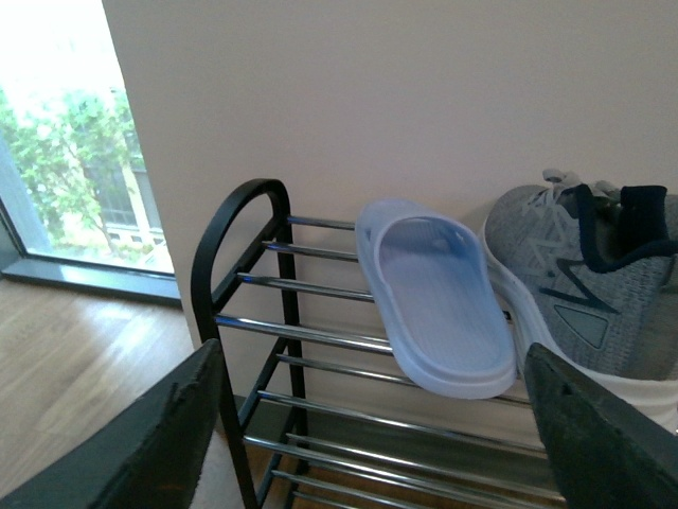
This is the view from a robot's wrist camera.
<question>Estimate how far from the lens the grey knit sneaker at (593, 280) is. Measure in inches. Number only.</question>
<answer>9.0</answer>
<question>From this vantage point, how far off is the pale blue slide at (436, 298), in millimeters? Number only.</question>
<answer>333</answer>
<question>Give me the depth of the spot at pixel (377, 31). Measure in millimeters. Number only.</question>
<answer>402</answer>
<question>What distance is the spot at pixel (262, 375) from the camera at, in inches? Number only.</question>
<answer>20.7</answer>
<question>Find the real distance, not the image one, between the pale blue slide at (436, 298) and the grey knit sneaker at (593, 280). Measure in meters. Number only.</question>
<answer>0.122</answer>
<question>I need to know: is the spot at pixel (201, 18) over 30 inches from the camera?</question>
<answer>no</answer>
